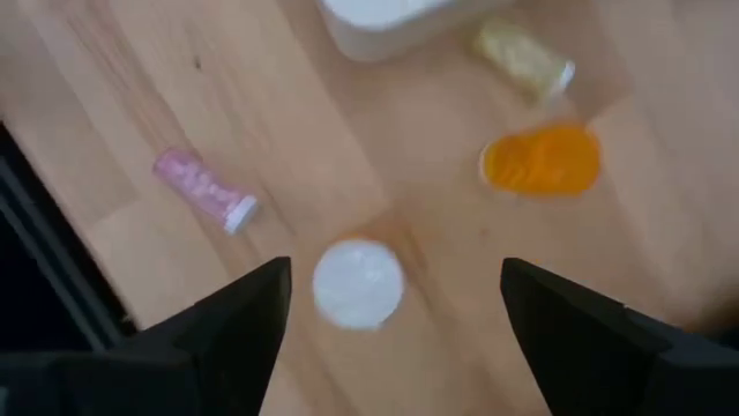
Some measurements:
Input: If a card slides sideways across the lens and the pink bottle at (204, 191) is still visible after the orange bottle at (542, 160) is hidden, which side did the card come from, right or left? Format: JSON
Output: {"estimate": "right"}
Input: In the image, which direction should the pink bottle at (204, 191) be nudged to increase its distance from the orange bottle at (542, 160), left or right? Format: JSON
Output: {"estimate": "left"}
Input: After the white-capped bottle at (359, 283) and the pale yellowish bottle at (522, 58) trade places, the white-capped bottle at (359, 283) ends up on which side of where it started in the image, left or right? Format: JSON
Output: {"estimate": "right"}
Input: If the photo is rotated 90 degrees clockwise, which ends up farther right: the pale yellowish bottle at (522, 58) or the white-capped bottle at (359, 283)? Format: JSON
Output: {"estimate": "the pale yellowish bottle"}
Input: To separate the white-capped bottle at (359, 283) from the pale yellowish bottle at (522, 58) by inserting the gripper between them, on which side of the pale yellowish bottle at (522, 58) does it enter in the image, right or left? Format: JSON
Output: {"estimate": "left"}
